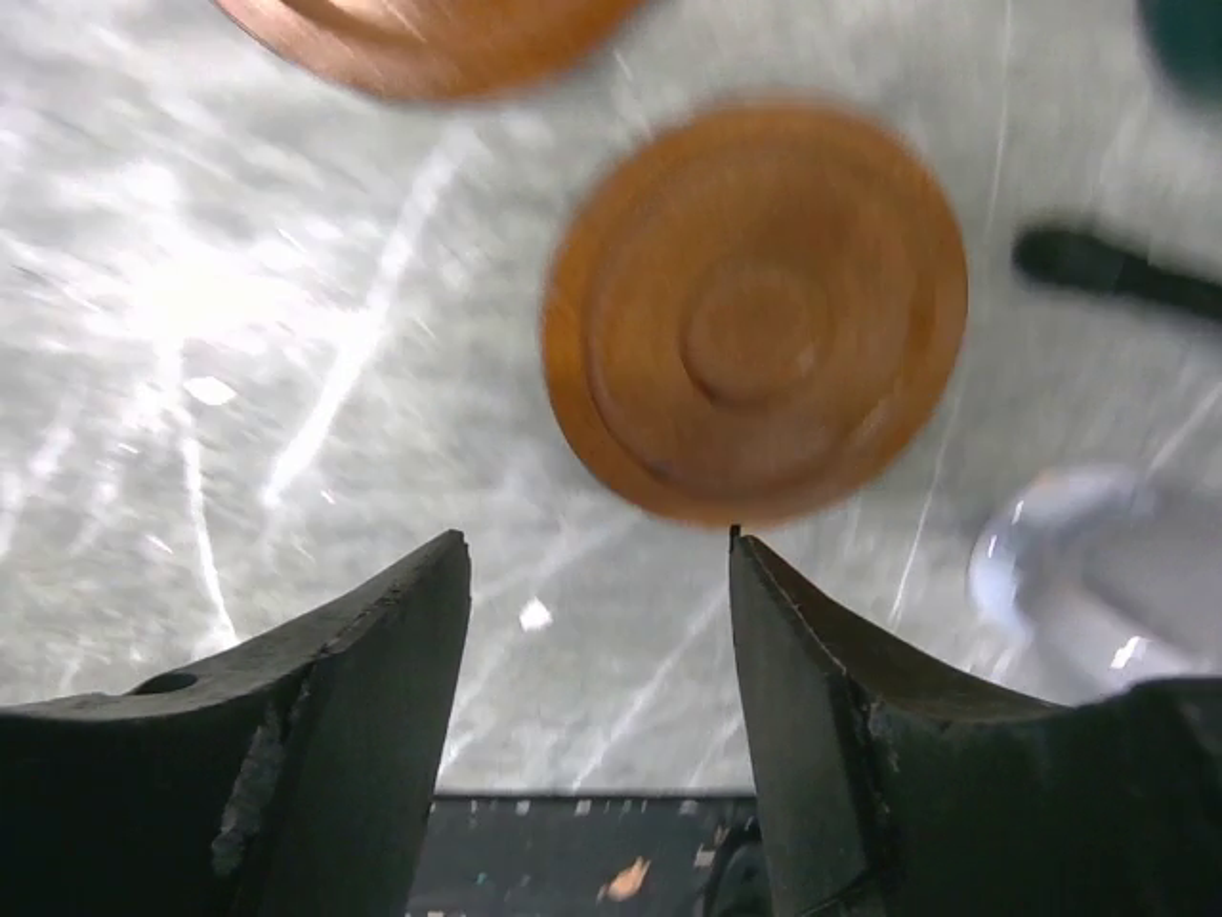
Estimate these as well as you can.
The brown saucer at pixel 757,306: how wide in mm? To grasp the brown saucer at pixel 757,306, the gripper must open about 110 millimeters.
